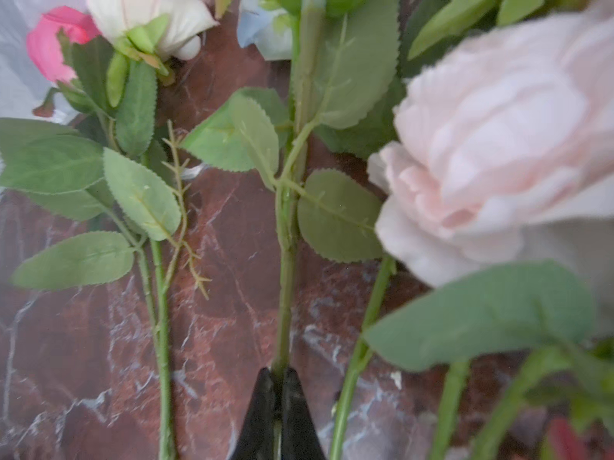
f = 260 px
The point at 64,285 sits 0.129 m from the camera.
Subtracting the depth of the point at 371,299 from that of the point at 134,44 gives 0.023 m.
Relative to the camera, the point at 255,322 sits at a depth of 0.136 m.
Going straight from the point at 64,285 to the point at 526,411 covers 0.215 m.
As far as I can tell, the point at 526,411 is 0.099 m from the camera.
Looking through the camera, the point at 177,250 is about 0.147 m away.
